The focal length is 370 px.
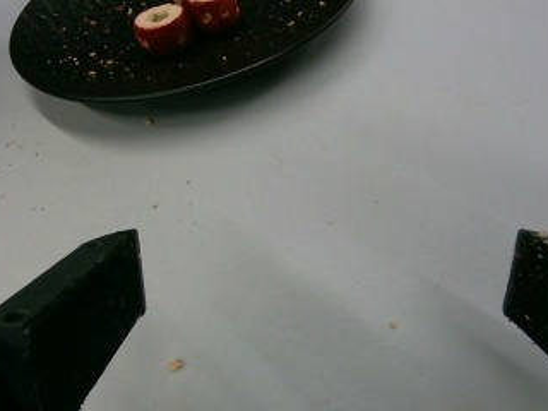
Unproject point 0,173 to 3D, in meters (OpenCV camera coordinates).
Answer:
(-0.133, -0.016, 0.186)

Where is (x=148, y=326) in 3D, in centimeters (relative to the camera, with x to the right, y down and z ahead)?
(-4.3, 4.1, 12.8)

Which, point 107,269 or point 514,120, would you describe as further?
point 514,120

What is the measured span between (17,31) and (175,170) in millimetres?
145

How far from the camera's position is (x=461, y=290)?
116mm

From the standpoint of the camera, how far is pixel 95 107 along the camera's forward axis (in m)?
0.20

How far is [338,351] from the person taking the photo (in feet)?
0.37

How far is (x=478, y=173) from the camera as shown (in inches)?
5.51

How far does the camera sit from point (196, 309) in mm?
129

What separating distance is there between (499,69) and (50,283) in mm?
195

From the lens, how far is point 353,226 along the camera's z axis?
0.14m

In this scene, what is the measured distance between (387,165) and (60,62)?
0.592 ft

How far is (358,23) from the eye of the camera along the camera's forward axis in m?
0.21

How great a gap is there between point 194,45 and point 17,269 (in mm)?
139

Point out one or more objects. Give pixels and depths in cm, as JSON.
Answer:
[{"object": "plate", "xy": [182, 57], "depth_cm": 19.9}]

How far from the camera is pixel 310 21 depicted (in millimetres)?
183

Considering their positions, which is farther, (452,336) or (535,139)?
(535,139)
